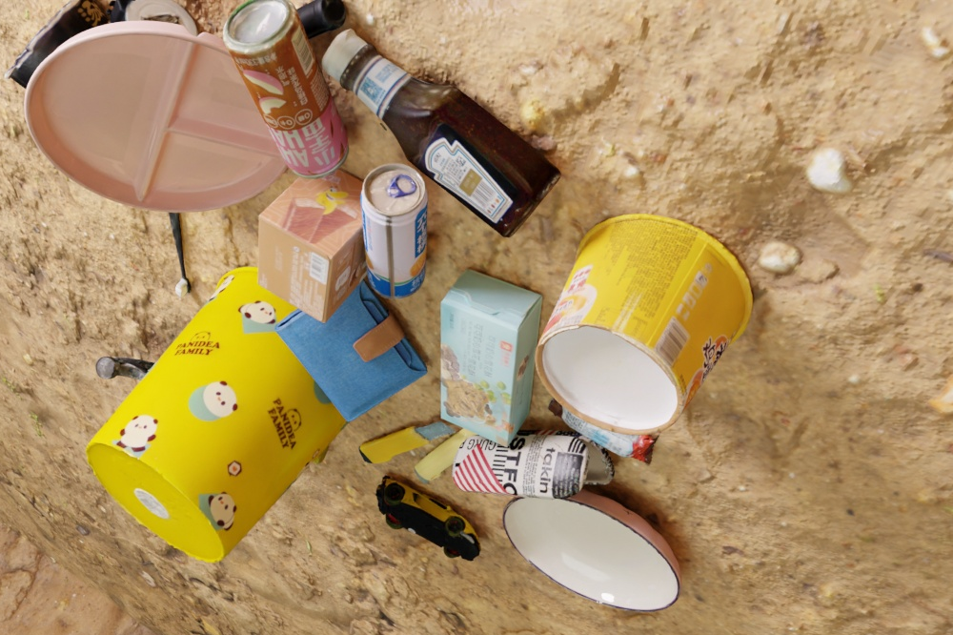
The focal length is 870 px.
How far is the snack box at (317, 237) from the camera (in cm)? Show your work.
Endpoints: (320, 178), (321, 322)
Physical span ~ 12.9 cm
Span in pixels = sqrt((321 - 320)**2 + (322 - 178)**2) = 144 px
Depth = focal length * physical span / span in pixels = 870 * 12.9 / 144 = 77.9 cm
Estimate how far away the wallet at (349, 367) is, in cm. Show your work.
Endpoints: (297, 309), (368, 411)
Physical span ~ 12.5 cm
Span in pixels = sqrt((368 - 297)**2 + (411 - 309)**2) = 124 px
Depth = focal length * physical span / span in pixels = 870 * 12.5 / 124 = 87.7 cm
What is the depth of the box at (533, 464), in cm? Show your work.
Endpoints: (452, 464), (613, 464)
Physical span ~ 16.1 cm
Span in pixels = 613 - 452 = 161 px
Depth = focal length * physical span / span in pixels = 870 * 16.1 / 161 = 87.0 cm
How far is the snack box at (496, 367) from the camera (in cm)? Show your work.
Endpoints: (494, 277), (476, 434)
Physical span ~ 14.6 cm
Span in pixels = sqrt((494 - 476)**2 + (434 - 277)**2) = 158 px
Depth = focal length * physical span / span in pixels = 870 * 14.6 / 158 = 80.4 cm
